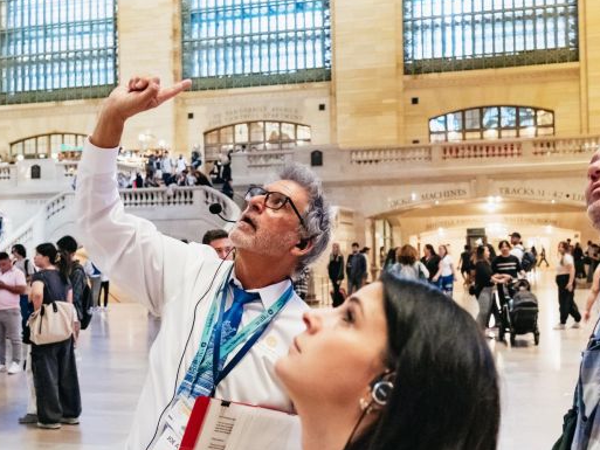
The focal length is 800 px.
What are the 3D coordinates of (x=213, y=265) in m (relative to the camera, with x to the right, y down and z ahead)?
(-0.23, 0.11, 2.12)

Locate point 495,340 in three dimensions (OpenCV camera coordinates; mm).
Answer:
(2887, 1714, 11774)

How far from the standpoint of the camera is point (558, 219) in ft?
110

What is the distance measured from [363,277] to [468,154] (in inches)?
366

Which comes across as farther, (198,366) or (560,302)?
(560,302)

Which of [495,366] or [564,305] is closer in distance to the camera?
[495,366]

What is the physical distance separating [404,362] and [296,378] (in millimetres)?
196

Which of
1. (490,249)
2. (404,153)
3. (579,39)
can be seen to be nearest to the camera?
(490,249)

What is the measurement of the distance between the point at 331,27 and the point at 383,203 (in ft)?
35.2

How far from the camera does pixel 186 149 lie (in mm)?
33459

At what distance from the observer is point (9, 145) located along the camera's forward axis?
35.7 m

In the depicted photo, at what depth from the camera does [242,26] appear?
111ft

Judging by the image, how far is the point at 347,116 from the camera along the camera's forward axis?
31319mm

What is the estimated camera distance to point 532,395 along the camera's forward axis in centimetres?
744

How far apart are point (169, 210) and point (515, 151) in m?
10.4

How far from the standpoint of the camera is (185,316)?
2022mm

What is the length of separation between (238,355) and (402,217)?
97.7 ft

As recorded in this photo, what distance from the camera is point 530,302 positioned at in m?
11.2

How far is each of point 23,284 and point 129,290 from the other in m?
8.05

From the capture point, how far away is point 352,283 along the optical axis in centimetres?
1595

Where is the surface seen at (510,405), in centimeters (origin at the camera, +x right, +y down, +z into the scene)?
(184, 158, 697)

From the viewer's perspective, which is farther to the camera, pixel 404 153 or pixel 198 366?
pixel 404 153

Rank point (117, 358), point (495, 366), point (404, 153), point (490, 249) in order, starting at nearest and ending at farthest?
point (495, 366) → point (117, 358) → point (490, 249) → point (404, 153)
